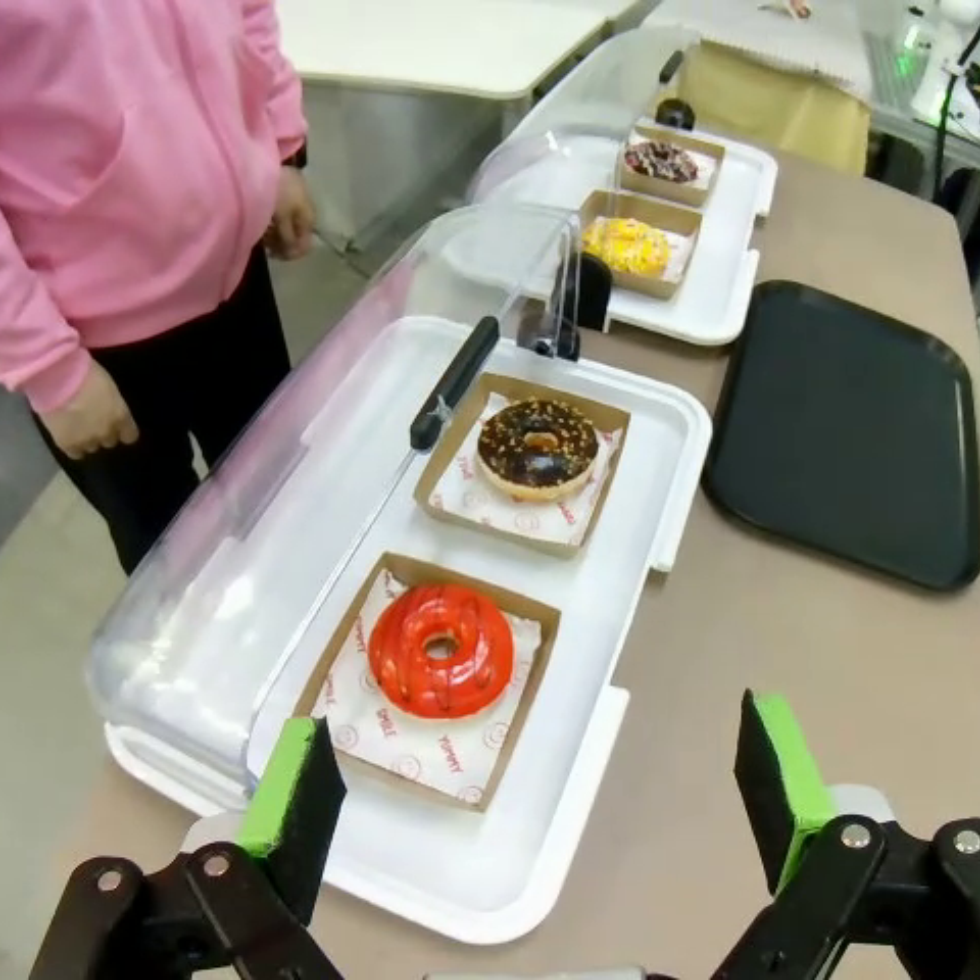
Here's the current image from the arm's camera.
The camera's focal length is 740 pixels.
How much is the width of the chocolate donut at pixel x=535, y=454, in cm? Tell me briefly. 9.1 cm, roughly.
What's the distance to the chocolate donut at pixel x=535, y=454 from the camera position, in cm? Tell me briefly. Looks like 55.7 cm.
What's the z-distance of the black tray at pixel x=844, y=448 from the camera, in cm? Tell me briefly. That's 60.9 cm.
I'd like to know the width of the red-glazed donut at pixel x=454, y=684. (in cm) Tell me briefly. Roughly 9.1 cm.
